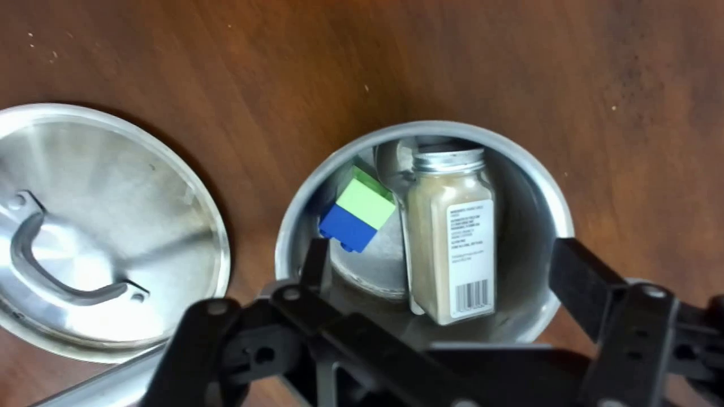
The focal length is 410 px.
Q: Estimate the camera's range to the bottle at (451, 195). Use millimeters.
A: 231
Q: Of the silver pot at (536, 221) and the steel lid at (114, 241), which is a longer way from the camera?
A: steel lid
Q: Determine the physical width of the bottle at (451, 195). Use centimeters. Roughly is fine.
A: 5
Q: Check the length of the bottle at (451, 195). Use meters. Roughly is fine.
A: 0.10
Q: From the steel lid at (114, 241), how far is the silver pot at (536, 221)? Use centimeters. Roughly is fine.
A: 27
